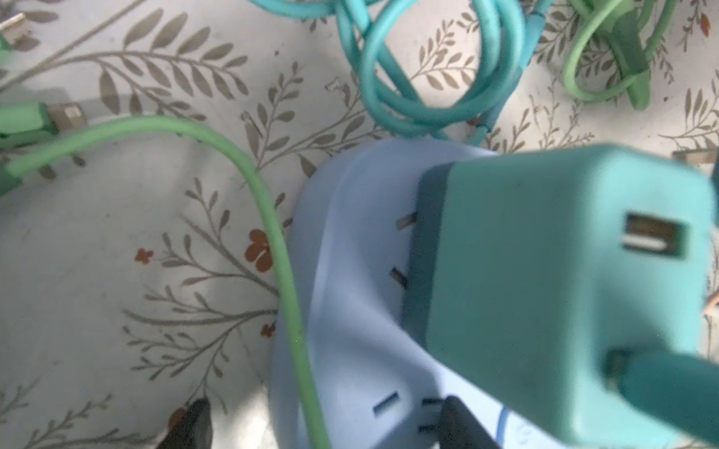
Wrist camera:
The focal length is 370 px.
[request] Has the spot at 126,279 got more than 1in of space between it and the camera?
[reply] yes
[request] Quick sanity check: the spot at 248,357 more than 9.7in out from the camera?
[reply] no
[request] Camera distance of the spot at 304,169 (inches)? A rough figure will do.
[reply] 4
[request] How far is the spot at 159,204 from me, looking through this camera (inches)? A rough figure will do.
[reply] 4
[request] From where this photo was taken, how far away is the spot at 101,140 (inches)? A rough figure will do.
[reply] 3
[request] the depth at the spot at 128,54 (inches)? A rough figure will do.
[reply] 4
